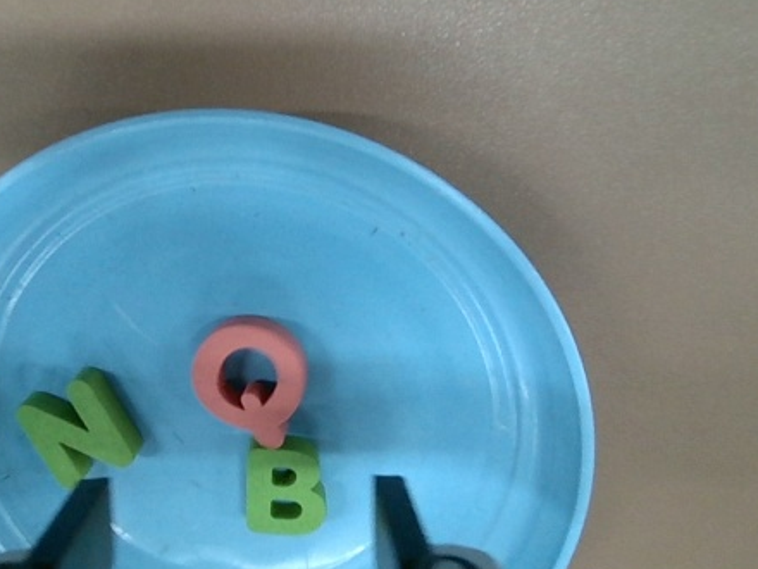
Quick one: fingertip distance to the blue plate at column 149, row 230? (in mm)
75 millimetres.

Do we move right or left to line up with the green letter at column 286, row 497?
Right.

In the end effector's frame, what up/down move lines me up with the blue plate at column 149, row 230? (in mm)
66 millimetres up.

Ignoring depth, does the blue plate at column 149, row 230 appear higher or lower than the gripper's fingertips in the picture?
Higher.

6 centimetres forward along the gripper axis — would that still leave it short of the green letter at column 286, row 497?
No.

